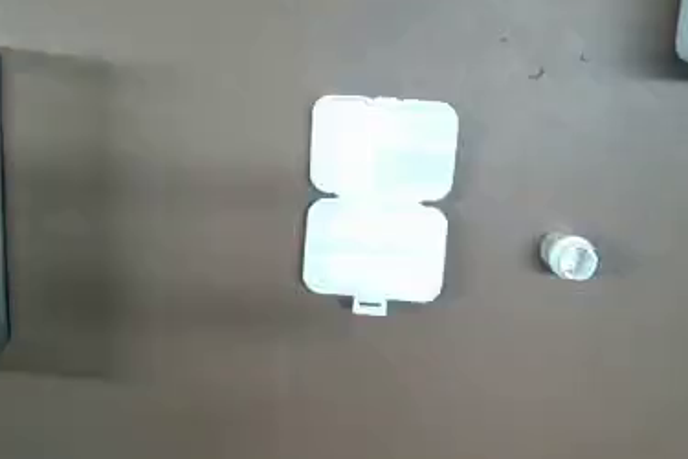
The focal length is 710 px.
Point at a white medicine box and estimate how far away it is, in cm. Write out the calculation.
Pixel: (380, 151)
Endpoints: (372, 315), (386, 99)
Apparent span = √((386 - 372)² + (315 - 99)²) = 216 px
Physical span ≈ 16.4 cm
Distance from the camera = focal length × physical span / apparent span = 710 × 16.4 / 216 = 53.9 cm
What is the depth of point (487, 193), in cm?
56.2
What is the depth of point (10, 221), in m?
0.59
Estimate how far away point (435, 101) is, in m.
0.53
